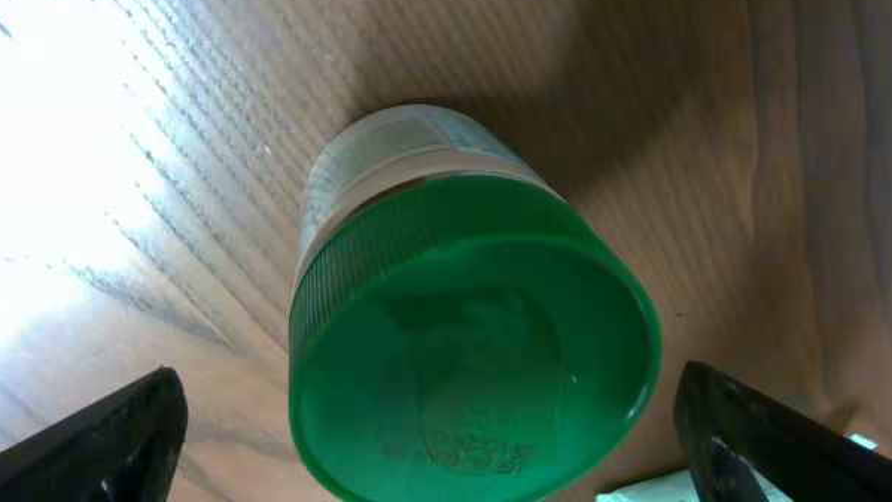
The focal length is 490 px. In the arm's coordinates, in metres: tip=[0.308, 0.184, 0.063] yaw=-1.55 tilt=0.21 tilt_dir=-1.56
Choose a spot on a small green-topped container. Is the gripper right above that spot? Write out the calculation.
Small green-topped container: at (477, 340)
Going straight down, the gripper lands at: (420, 408)
Error right in the image ≈ 0.007 m
Error up in the image ≈ 0.023 m
Image right, in the arm's axes = (cos(yaw), sin(yaw)) = (cos(-1.55), sin(-1.55)) = (0.021, -1.000)
Image up, in the arm's axes = (-sin(yaw), cos(yaw)) = (1.000, 0.021)
Move = error right * image right + error up * image up = 0.007 * (0.021, -1.000) + 0.023 * (1.000, 0.021) = (0.023, -0.007) m
New position = tip + move = (0.308, 0.184) + (0.023, -0.007) = (0.331, 0.177) m
Distance to move = sqrt(0.023^2 + (-0.007)^2) = 0.024 m
Lined up (within 0.02 m)? 0.024 >= 0.02, so no
